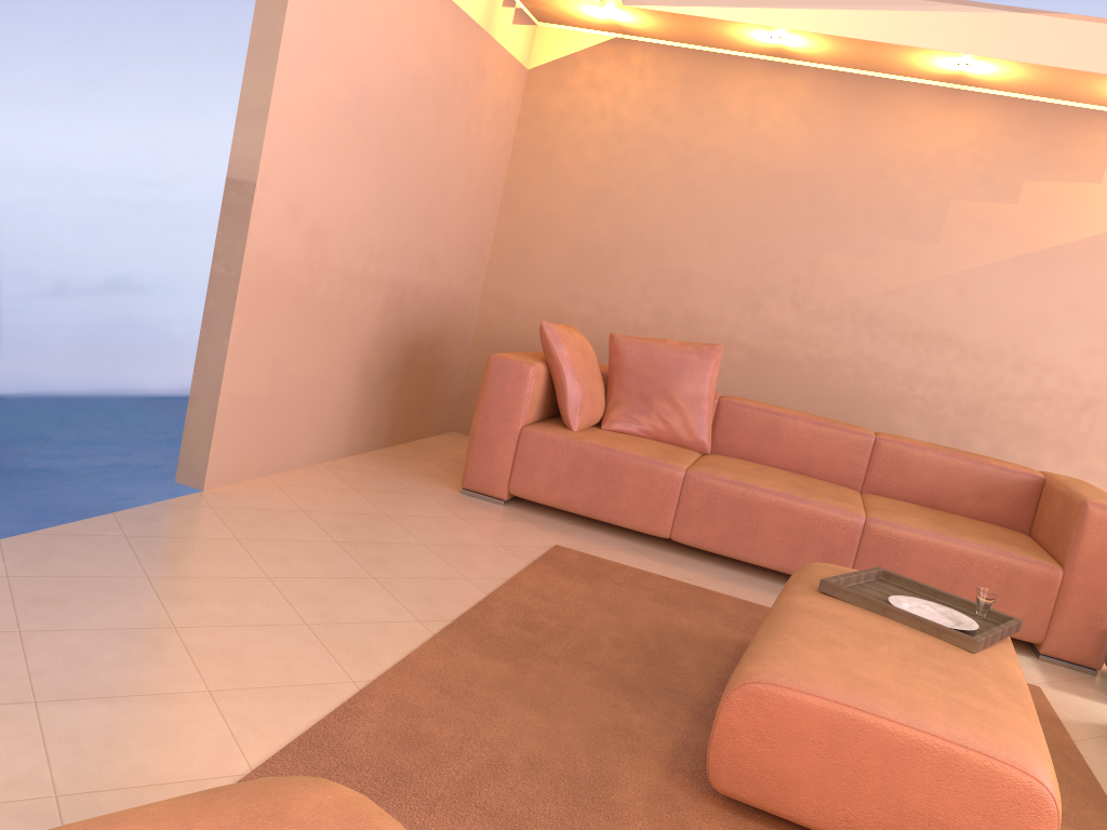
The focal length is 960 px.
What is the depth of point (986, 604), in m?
2.70
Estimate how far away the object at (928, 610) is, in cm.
264.3
